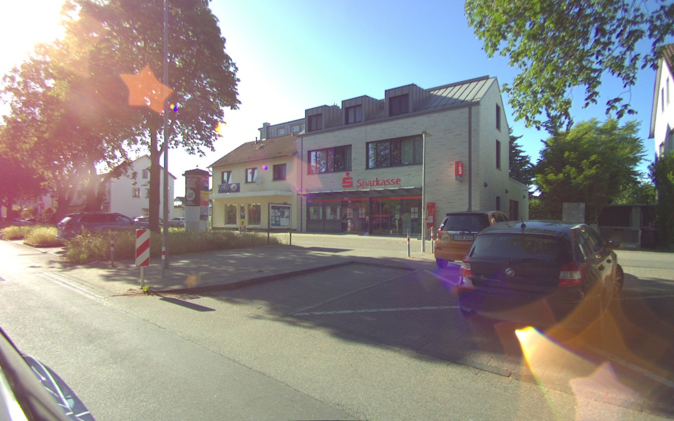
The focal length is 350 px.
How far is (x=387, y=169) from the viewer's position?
74.8 feet

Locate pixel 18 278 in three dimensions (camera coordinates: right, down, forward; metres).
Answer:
(-8.16, 1.75, 9.13)

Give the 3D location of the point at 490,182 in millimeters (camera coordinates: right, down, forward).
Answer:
(9693, -1592, 21332)

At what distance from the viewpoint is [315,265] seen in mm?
10290

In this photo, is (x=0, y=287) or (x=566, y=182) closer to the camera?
(x=0, y=287)

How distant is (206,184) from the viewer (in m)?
20.6

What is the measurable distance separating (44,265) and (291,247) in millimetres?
9218

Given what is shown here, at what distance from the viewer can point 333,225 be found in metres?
25.4

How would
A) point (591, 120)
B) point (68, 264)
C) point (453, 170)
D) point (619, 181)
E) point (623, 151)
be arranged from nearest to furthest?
point (68, 264)
point (619, 181)
point (453, 170)
point (623, 151)
point (591, 120)

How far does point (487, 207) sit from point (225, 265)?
15826mm

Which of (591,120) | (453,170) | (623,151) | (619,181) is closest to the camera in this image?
(619,181)

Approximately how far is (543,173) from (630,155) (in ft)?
26.1

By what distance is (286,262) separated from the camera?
11568mm

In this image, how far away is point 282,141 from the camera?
109 ft

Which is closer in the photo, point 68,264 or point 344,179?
point 68,264

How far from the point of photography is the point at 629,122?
2345 centimetres

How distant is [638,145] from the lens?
24.2 meters

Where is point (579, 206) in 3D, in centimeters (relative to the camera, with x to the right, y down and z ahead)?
(1194, -14, 1687)

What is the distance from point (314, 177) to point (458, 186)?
1081cm

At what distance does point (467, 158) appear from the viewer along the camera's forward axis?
19.8 m

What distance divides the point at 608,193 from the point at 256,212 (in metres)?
24.6

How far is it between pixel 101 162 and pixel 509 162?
1050 inches

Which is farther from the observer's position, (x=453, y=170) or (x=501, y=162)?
(x=501, y=162)
